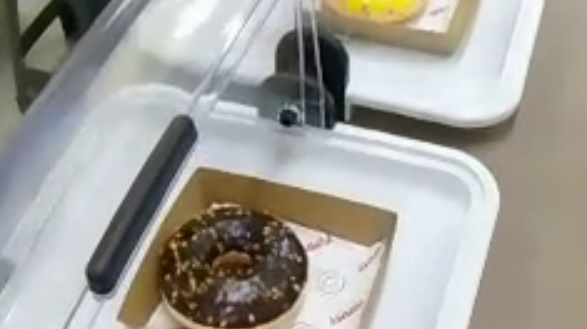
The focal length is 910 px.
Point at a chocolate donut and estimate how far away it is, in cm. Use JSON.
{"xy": [233, 272], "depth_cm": 54.4}
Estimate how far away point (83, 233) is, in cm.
36.1
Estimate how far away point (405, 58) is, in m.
0.706
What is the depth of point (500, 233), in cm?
62.2
